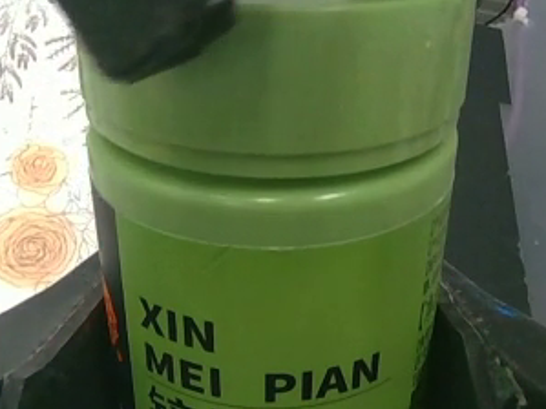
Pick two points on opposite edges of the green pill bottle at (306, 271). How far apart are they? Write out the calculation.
Physical size ≈ 4.4 cm
Edge pixels: (100, 245), (437, 288)
Apparent size = √((437 − 100)² + (288 − 245)²) = 340 px
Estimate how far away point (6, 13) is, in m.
0.389
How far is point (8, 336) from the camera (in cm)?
8.9
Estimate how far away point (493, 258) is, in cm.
36.5
